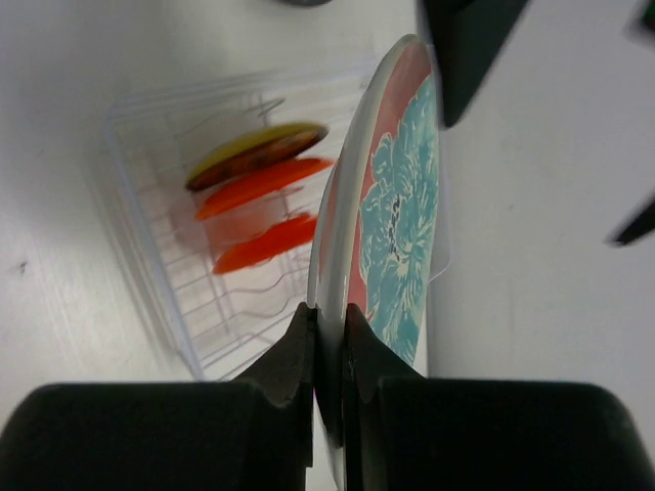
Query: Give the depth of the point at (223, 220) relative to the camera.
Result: About 46.5 centimetres.
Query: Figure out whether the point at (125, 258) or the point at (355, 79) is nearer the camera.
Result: That's the point at (125, 258).
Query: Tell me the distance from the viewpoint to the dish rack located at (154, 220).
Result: 41.3 centimetres, roughly.
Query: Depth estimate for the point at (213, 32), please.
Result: I'd estimate 41.8 centimetres.
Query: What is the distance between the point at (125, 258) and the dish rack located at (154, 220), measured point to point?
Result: It's about 4.7 centimetres.
